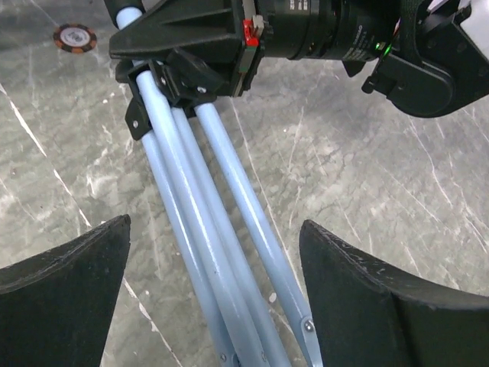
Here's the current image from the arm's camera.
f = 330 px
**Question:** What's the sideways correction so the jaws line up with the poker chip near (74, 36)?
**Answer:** 0.150 m to the left

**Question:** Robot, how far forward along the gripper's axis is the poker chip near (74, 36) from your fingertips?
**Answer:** About 0.242 m

